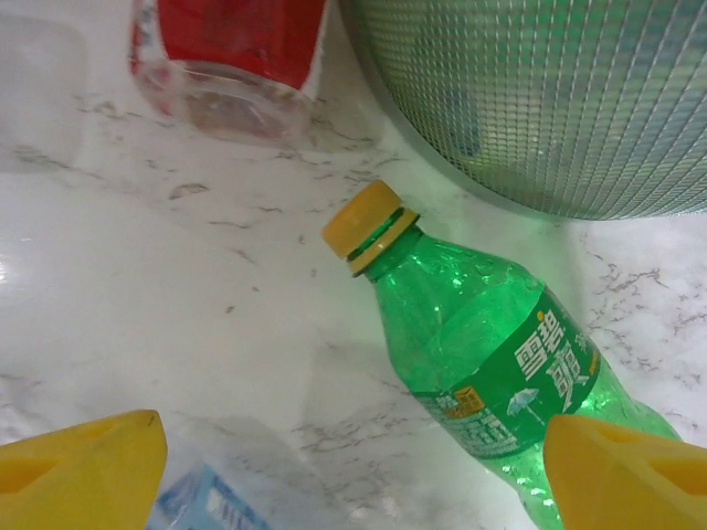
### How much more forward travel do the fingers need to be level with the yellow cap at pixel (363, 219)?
7.0 centimetres

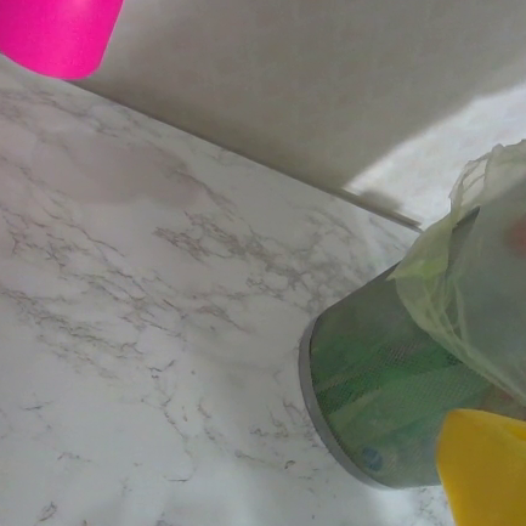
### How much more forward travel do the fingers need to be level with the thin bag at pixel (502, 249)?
24.5 centimetres

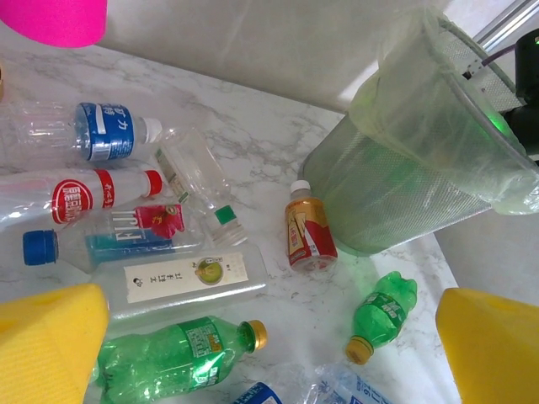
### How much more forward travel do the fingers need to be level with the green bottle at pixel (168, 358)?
10.7 centimetres

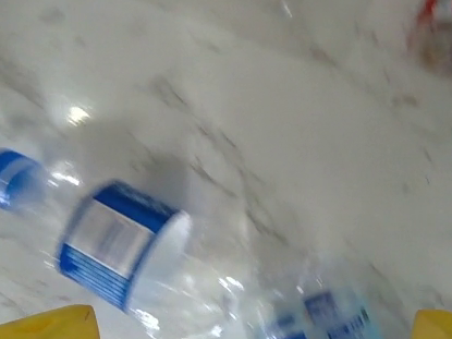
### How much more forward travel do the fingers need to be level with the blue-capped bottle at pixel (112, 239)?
9.4 centimetres

